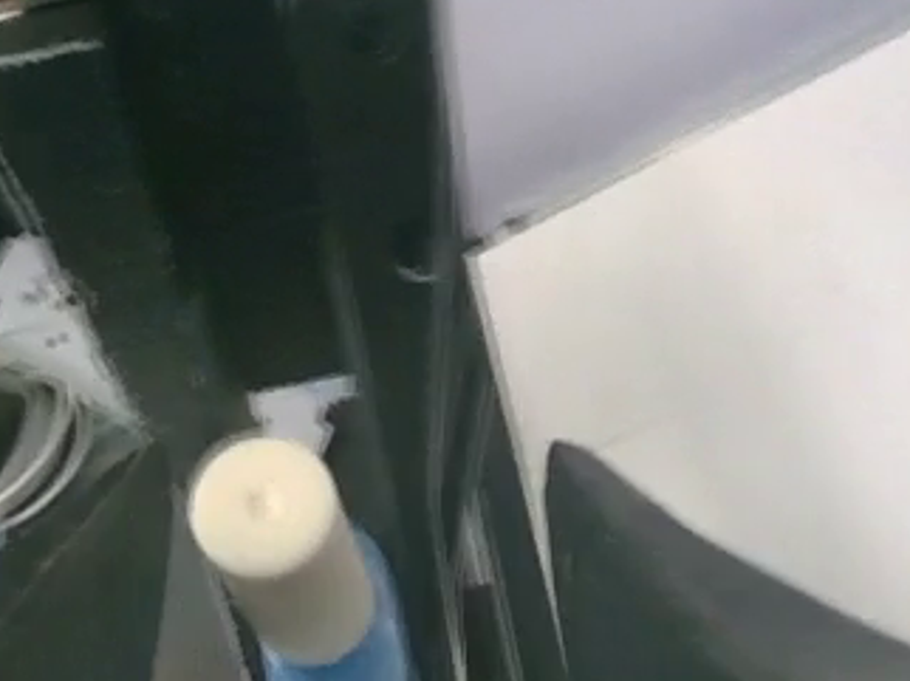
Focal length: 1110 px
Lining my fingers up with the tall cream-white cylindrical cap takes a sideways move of 0.9 centimeters left.
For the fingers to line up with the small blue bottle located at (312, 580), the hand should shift 0.5 centimeters left.
